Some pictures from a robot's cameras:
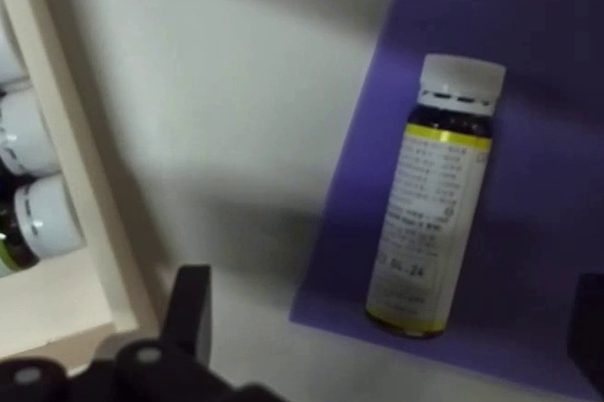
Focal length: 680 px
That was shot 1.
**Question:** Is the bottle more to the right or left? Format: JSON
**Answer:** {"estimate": "right"}

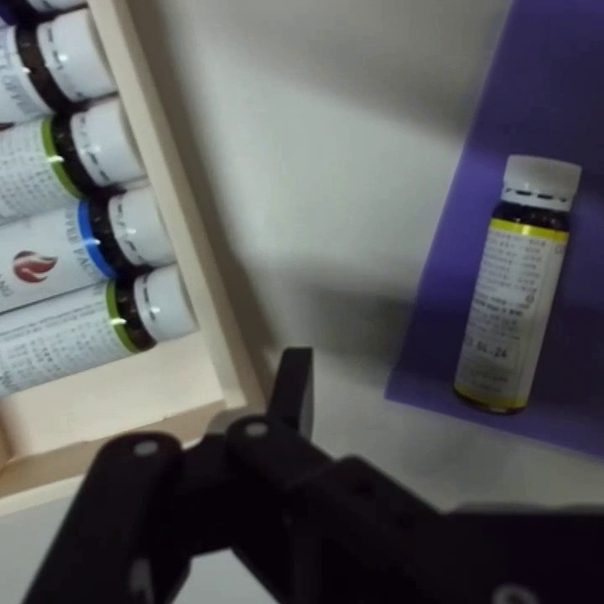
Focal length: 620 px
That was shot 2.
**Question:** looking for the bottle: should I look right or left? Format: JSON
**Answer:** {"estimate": "right"}

